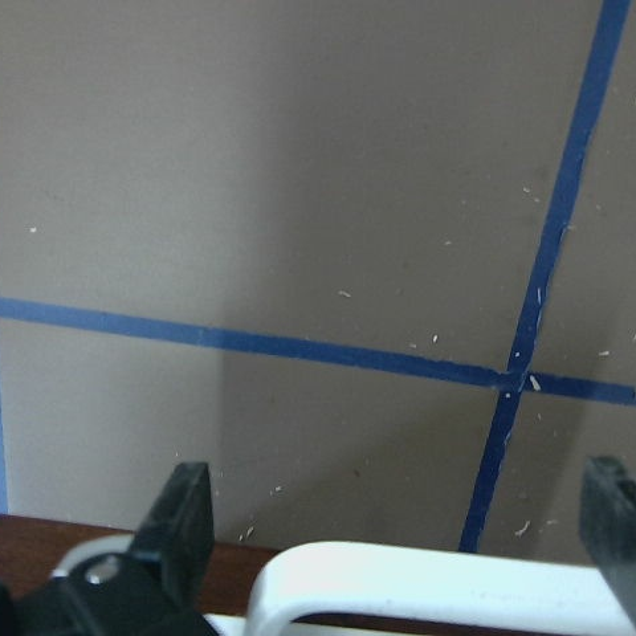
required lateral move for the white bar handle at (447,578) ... right
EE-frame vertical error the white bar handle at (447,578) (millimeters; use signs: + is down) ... 27
